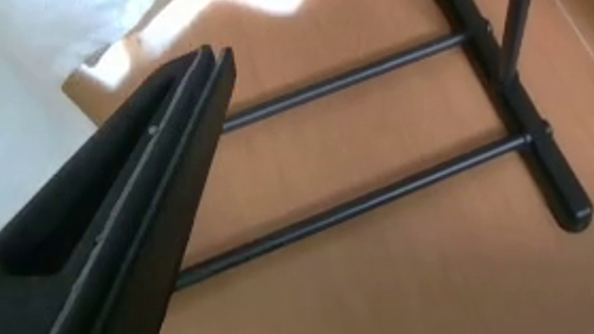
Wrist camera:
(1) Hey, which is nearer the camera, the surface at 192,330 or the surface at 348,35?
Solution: surface at 192,330
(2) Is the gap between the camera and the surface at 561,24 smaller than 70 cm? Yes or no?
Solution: No
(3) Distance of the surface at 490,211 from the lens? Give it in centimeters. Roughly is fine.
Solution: 81
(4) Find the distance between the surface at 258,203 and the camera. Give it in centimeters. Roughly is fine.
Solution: 86
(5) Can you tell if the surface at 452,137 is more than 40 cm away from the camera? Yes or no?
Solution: Yes
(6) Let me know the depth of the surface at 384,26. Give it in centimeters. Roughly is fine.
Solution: 94
